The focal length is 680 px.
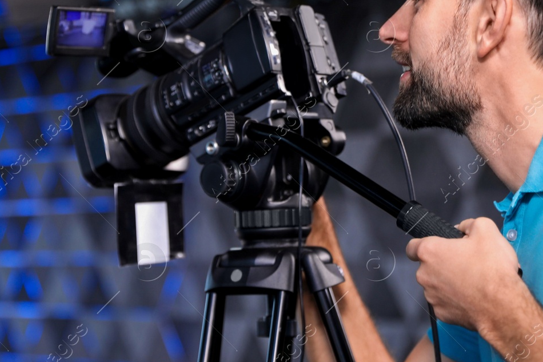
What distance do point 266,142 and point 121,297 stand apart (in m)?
2.48

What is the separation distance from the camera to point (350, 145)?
8.75 ft

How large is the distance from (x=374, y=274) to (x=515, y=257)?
1.88 meters

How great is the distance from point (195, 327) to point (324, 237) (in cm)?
209

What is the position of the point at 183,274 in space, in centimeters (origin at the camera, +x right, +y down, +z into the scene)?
(-40, 43, 312)

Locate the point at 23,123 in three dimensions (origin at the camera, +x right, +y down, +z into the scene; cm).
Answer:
(-127, -30, 344)

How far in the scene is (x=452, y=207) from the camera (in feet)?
7.96

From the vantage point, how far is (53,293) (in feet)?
11.3

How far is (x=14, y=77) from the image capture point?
346 centimetres

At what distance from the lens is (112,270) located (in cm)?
330

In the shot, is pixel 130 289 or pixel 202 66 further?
pixel 130 289

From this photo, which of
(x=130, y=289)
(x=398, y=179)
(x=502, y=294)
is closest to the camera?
(x=502, y=294)

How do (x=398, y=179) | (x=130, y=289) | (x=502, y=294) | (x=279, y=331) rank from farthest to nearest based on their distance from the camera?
(x=130, y=289), (x=398, y=179), (x=279, y=331), (x=502, y=294)

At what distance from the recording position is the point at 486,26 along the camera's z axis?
37.2 inches

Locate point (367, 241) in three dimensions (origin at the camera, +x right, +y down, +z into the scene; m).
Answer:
(0.37, 0.23, 2.62)

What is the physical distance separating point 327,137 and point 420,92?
0.15m

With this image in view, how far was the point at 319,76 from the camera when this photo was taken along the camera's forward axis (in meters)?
0.98

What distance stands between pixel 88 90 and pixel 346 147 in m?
1.33

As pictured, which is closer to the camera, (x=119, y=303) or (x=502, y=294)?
(x=502, y=294)

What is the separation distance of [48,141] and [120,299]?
0.86 metres

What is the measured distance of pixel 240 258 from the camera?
40.1 inches

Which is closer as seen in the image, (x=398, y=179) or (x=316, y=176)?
(x=316, y=176)

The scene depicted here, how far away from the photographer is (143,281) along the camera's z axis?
3232 mm
